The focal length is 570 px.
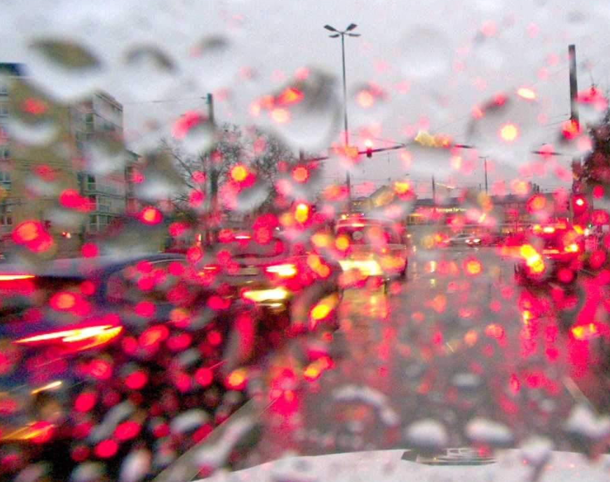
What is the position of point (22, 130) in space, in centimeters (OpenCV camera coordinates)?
(-3312, -1348, 8058)

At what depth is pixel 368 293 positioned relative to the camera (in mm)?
17752

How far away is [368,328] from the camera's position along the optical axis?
58.0ft

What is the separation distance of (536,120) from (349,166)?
41.3ft

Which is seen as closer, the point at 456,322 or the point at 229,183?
the point at 456,322

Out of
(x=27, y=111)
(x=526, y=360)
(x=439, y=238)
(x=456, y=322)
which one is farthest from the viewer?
(x=27, y=111)

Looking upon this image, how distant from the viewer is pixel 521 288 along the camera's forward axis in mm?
16356

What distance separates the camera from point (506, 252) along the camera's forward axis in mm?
16573

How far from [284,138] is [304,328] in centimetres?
1999

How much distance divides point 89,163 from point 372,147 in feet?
212

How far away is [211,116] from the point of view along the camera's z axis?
23817mm

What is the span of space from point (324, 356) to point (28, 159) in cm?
8102

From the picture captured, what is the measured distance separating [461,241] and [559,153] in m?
39.3

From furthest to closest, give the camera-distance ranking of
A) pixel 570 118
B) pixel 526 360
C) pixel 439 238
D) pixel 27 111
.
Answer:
1. pixel 27 111
2. pixel 439 238
3. pixel 570 118
4. pixel 526 360

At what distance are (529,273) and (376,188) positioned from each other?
13303 millimetres

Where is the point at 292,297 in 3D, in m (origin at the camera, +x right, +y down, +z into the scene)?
(-0.10, 0.91, 9.79)

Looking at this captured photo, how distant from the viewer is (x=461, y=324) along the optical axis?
9.27m

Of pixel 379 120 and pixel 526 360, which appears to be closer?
pixel 526 360

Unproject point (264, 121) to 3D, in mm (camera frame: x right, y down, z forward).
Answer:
(-1619, -5676, 28662)

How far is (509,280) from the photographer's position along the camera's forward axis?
16574 millimetres

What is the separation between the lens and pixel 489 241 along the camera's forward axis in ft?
54.9

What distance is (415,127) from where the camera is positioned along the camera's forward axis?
2793cm
